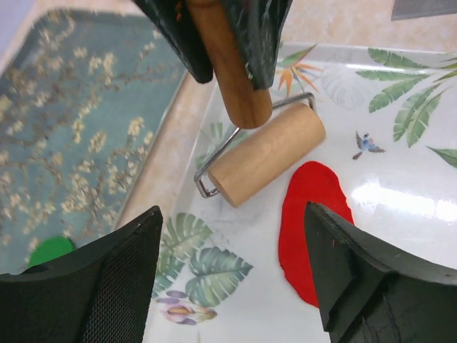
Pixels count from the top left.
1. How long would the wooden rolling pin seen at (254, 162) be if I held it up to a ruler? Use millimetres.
94 millimetres
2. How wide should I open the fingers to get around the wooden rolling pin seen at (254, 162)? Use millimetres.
37 millimetres
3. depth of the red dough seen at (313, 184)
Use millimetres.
307 millimetres
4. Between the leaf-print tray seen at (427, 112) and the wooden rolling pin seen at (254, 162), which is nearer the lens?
The wooden rolling pin
